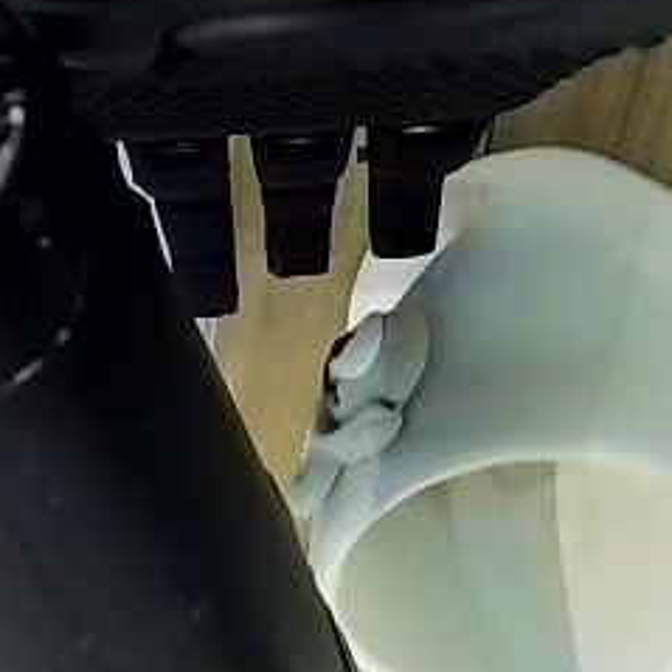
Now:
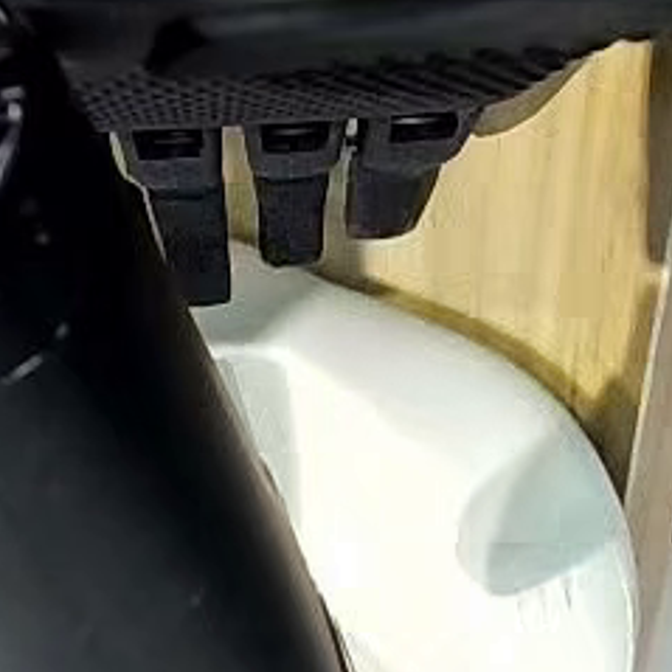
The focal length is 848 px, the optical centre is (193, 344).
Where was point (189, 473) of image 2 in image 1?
on the gripper
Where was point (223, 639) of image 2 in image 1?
on the gripper
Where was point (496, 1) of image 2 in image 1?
on the gripper
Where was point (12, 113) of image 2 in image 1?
on the gripper
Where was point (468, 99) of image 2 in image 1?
on the gripper
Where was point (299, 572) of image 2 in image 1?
on the gripper
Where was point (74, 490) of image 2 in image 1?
on the gripper
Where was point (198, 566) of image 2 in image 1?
on the gripper
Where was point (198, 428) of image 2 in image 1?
on the gripper
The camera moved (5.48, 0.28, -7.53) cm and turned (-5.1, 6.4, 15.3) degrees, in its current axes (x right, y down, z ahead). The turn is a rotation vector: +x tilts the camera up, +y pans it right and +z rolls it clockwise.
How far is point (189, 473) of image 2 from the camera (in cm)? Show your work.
Same point in image 1: it moves with the camera, so can't triangulate
Depth by eye ≈ 6.7 cm
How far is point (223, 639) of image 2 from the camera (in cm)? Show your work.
Same point in image 1: it moves with the camera, so can't triangulate
Depth by eye ≈ 7.3 cm
